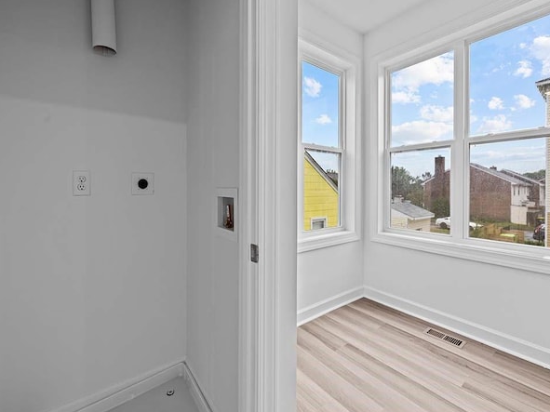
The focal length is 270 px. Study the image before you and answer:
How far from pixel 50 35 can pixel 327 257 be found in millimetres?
2372

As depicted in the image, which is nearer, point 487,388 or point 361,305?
point 487,388

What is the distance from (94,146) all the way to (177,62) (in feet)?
2.22

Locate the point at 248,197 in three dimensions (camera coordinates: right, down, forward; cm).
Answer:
(-9, -3, 98)

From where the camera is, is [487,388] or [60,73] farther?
[487,388]

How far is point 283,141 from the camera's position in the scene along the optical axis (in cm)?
95

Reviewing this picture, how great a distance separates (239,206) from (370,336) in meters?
1.74

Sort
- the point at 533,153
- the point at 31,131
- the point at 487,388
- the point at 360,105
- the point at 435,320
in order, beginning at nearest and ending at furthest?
the point at 31,131 < the point at 487,388 < the point at 533,153 < the point at 435,320 < the point at 360,105

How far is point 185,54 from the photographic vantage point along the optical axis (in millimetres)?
1613

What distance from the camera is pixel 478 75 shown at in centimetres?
214

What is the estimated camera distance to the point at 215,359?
4.23 feet

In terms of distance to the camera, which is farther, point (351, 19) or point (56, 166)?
point (351, 19)

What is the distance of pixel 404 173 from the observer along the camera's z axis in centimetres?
266

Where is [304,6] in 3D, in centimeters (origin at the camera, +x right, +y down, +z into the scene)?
(26, -170, 226)

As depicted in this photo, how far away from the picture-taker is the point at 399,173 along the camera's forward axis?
8.84ft

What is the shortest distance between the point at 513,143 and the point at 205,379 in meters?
2.63

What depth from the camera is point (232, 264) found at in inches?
45.1

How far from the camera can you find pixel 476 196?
218cm

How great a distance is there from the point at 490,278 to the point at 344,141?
1715 millimetres

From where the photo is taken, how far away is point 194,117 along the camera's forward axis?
1.50 m

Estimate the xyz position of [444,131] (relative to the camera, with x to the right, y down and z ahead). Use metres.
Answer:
(1.52, -0.67, 2.35)

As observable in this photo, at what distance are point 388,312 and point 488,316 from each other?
77 centimetres

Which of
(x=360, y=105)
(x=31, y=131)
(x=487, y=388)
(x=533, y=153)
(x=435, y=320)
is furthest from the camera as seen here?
(x=360, y=105)
